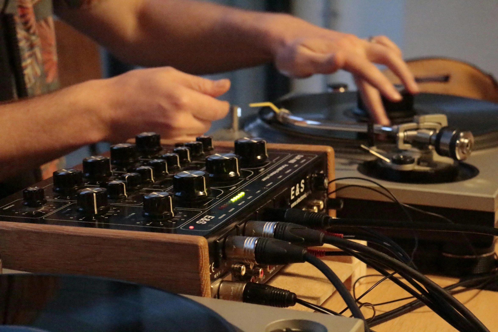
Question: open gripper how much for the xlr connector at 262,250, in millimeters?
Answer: The xlr connector at 262,250: about 20 mm.

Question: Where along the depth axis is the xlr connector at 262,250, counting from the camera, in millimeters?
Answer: Close to 678 mm.

